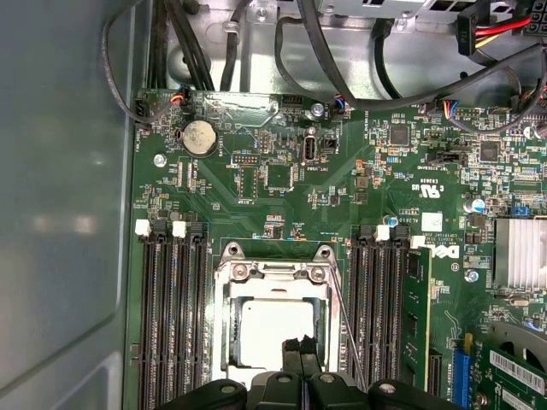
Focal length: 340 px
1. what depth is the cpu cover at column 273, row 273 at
7.9 inches
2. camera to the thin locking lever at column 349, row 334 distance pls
8.0 inches
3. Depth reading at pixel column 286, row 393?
3.9 inches
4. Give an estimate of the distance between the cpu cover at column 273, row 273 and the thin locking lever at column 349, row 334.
2.3 inches
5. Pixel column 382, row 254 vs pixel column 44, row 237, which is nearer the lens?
pixel column 44, row 237
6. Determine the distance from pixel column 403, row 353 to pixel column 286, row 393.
5.2 inches
